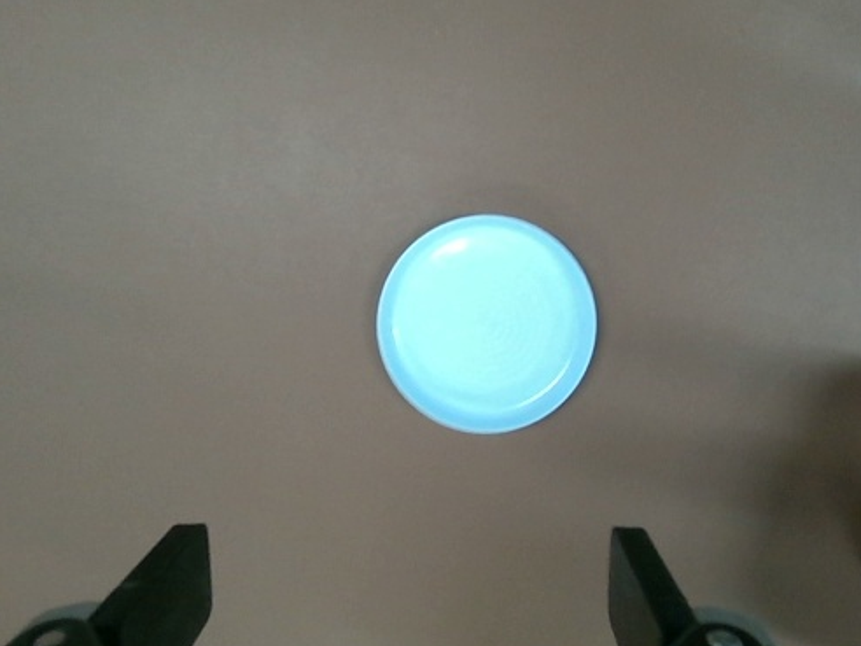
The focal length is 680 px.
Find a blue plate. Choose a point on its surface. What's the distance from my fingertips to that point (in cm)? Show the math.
Where the fingertips would meet: at (409, 565), depth ≈ 16.4 cm
Blue plate: at (487, 323), depth ≈ 58.9 cm
Forward = object depth − fingertip depth = 58.9 − 16.4 = 42.5 cm
Right of the fingertips ≈ 4.1 cm
Down from the fingertips ≈ -5.0 cm
Total distance = √(forward² + right² + down²) = √(42.5² + 4.1² + (-5.0)²) = 43.0 cm
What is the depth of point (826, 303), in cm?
56.7
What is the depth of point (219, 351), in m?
0.620
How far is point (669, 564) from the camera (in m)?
0.597
